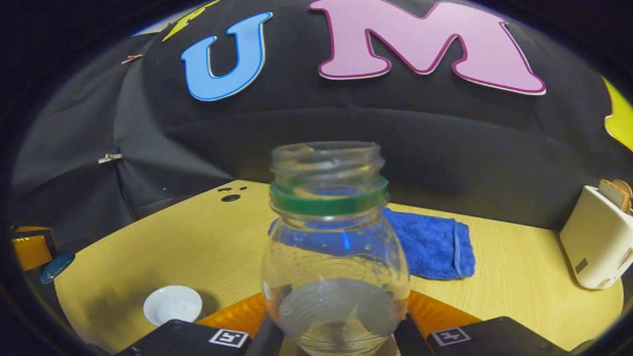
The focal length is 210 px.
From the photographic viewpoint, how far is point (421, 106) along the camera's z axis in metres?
0.35

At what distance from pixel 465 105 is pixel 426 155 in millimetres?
164

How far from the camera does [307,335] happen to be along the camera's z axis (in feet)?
0.22

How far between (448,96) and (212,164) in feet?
2.22

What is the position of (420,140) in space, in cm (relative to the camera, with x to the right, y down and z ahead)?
(20.8, -9.9, 38.6)

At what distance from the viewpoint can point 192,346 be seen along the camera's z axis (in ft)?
0.14

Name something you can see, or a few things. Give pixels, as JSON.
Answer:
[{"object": "toaster", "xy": [603, 239]}, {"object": "white teacup", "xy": [172, 304]}]

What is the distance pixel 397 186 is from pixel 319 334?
455 mm

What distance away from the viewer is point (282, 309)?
0.231 feet

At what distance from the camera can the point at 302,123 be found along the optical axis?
1.540ft

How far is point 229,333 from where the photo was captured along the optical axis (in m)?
0.06

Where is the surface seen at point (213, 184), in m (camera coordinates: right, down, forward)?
(-0.364, 0.007, 0.673)

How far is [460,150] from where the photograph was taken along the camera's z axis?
35.3cm

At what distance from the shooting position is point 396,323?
7.3 cm

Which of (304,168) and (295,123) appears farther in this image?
(295,123)

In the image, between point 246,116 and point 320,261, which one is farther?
point 246,116

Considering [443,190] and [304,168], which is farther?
[443,190]

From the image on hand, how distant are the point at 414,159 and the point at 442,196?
0.423ft
